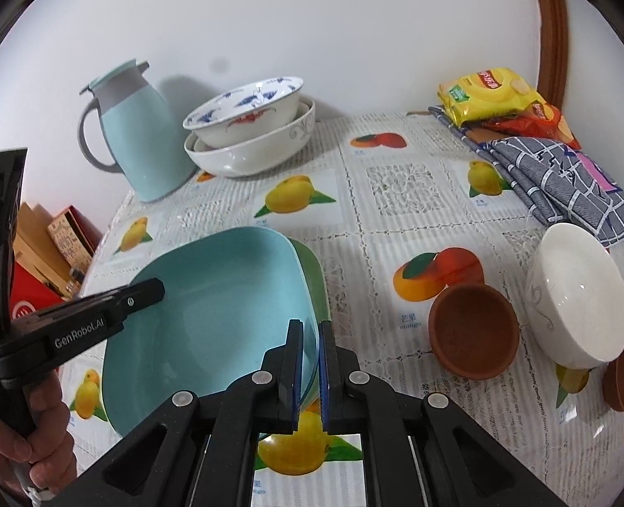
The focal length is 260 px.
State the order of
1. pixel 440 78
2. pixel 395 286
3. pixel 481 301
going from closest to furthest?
pixel 481 301 → pixel 395 286 → pixel 440 78

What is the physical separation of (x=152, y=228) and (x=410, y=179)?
0.350 meters

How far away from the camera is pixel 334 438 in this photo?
13.7 cm

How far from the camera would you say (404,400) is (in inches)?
2.59

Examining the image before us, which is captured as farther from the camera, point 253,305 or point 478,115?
point 478,115

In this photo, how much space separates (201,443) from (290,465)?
0.376 ft

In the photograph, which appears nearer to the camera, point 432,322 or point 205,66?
point 432,322

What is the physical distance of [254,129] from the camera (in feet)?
0.898

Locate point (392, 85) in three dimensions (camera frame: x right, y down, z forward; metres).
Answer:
(0.149, -0.314, 0.386)

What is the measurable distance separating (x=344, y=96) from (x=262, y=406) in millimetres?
481

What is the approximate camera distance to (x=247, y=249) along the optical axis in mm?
161

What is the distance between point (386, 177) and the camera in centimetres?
28.3

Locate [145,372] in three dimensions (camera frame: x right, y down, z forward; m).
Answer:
(-0.110, 0.077, 0.128)

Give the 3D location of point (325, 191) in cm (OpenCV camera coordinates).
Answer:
(1.5, -6.9, 28.1)

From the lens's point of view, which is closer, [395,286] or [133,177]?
[395,286]

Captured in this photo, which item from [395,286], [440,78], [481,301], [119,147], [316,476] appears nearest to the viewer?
[316,476]

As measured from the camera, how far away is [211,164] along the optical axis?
289mm

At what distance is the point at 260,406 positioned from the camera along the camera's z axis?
0.214 feet

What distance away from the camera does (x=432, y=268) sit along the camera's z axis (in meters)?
0.201

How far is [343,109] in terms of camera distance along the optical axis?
16.60 inches

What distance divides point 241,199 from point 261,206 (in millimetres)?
43

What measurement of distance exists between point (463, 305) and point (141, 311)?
22.9 cm

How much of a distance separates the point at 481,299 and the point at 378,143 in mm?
268
